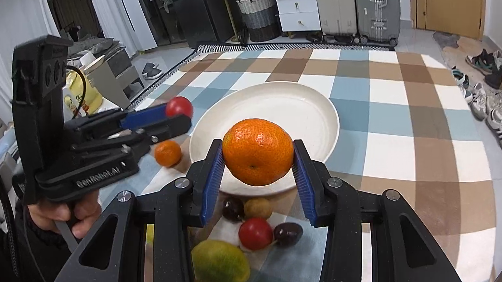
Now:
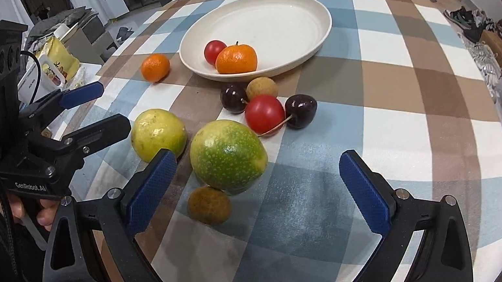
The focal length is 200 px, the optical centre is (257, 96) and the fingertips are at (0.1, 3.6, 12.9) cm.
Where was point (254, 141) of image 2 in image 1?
[238, 264]
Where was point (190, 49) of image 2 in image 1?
[202, 140]
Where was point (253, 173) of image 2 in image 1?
out of view
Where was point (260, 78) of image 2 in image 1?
[256, 200]
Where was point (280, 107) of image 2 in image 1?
[268, 231]
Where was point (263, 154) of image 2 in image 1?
[244, 274]
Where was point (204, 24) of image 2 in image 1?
[217, 111]
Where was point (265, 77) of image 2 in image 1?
[261, 199]
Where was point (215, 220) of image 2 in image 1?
out of view
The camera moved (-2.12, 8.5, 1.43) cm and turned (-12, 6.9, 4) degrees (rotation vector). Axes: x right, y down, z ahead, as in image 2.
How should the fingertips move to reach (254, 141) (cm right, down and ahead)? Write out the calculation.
Same point in image 1: (238, 264)
Lens distortion: too large to triangulate
Estimated depth ~ 13.3 cm
Right of the camera = (x - centre x) * depth / focal length = (254 - 257) * 13.3 / 200 = -0.2 cm
Down from the camera = (y - centre y) * depth / focal length = (141 - 96) * 13.3 / 200 = 3.0 cm
Offset = (right, down, depth) - fingertips = (-0.2, 3.0, 13.3) - (0.1, 3.6, 12.9) = (-0.3, -0.6, 0.4) cm
Between the fingers? maybe
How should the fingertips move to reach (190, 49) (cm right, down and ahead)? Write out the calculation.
Same point in image 1: (202, 140)
Lens distortion: too large to triangulate
Estimated depth ~ 28.0 cm
Right of the camera ~ -10.0 cm
Down from the camera ~ -7.1 cm
Offset = (right, down, depth) - fingertips = (-10.0, -7.1, 28.0) - (0.1, 3.6, 12.9) = (-10.1, -10.7, 15.1) cm
Between the fingers? no
